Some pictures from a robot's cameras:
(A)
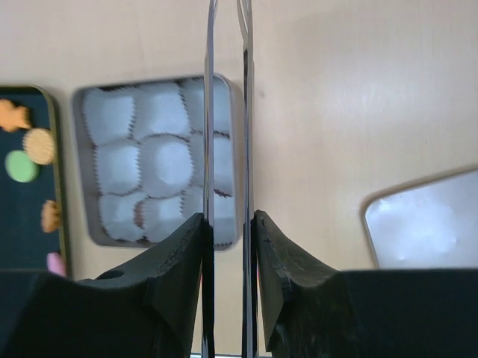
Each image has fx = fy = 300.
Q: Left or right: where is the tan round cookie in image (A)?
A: left
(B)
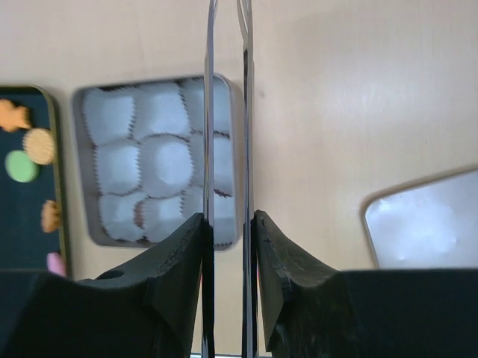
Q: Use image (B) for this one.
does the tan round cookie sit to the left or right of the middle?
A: left
